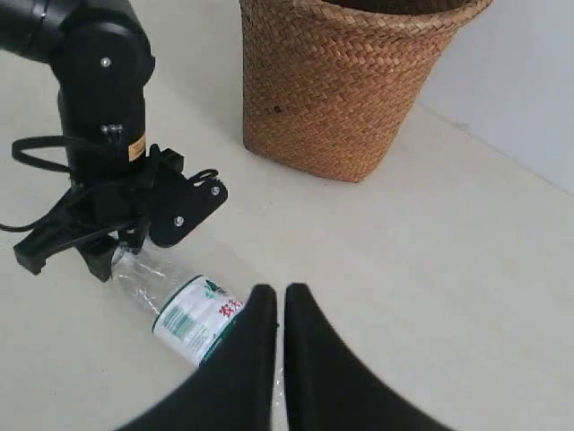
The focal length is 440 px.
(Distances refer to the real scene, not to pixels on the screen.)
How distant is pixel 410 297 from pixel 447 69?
304 millimetres

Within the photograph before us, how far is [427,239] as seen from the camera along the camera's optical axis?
52.1 centimetres

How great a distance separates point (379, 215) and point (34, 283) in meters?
0.381

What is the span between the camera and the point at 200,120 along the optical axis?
0.603 meters

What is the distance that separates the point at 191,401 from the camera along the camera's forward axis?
6.6 centimetres

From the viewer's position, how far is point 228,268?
475 mm

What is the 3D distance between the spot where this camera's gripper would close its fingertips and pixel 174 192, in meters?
0.237

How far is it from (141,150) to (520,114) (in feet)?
1.519

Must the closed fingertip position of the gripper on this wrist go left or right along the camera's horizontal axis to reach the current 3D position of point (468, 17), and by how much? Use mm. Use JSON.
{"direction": "right", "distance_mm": 153}

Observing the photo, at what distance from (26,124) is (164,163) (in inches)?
12.93

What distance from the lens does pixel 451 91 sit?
0.598 metres

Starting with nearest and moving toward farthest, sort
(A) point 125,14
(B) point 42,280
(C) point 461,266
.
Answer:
(A) point 125,14
(B) point 42,280
(C) point 461,266

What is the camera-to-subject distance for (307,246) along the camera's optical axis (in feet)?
1.642

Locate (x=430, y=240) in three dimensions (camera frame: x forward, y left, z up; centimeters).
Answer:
(52.1, -17.1, -5.1)

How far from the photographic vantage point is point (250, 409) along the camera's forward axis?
6.3 cm

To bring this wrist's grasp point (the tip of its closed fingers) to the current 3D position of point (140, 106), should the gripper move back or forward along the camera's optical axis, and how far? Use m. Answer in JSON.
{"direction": "forward", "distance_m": 0.179}

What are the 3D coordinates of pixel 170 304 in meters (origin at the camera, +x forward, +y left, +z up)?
(0.393, 0.101, -0.096)

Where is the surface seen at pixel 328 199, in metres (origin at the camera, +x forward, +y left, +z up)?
(0.543, -0.053, -0.004)

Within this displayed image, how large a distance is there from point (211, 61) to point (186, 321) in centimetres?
43.3

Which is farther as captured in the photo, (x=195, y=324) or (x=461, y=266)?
(x=461, y=266)

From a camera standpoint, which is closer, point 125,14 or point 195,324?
point 125,14

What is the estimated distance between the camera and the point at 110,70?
26.7 cm

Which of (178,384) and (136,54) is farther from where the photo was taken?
(178,384)

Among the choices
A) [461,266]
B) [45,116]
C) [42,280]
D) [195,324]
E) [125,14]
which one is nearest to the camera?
[125,14]

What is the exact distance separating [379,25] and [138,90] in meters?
0.191

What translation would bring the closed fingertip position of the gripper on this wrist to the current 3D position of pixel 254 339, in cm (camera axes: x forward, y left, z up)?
(-3.4, 0.5, 0.4)

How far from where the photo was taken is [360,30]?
35.6cm
